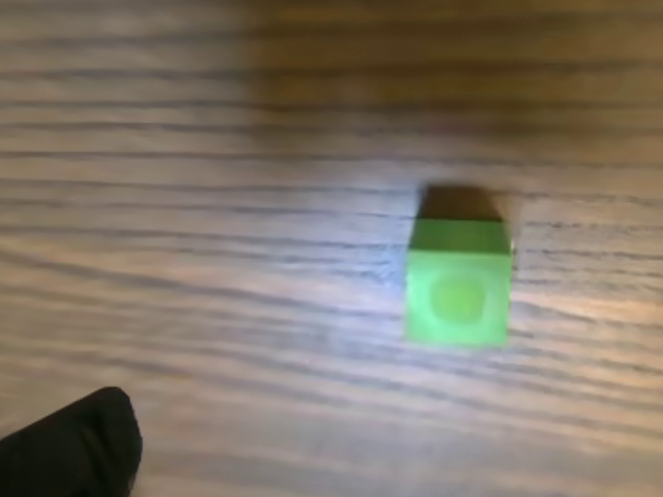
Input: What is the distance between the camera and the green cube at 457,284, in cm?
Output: 14.6 cm.
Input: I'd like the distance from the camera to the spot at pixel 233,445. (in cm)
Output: 20.4 cm.
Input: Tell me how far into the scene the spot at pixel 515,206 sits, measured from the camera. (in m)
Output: 0.163 m.
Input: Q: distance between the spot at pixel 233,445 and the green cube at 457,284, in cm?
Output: 10.3 cm.
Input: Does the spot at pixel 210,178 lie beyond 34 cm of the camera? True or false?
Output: False.
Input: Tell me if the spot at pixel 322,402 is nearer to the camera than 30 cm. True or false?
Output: True.
